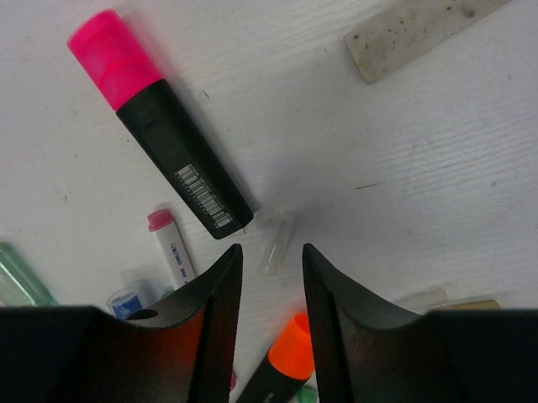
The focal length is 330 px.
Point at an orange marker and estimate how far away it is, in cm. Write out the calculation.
Pixel: (287, 367)
Edge pixels: (266, 354), (305, 382)
Size in the image = sqrt((305 - 266)**2 + (382 - 354)**2) = 48 px
Real size ~ 2.6 cm
Distance = focal length * real size / size in the image = 330 * 2.6 / 48 = 17.9 cm
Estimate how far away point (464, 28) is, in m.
0.112
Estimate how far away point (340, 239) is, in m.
0.160
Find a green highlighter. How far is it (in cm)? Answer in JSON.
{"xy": [21, 287], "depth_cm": 19.8}
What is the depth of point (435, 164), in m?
0.139
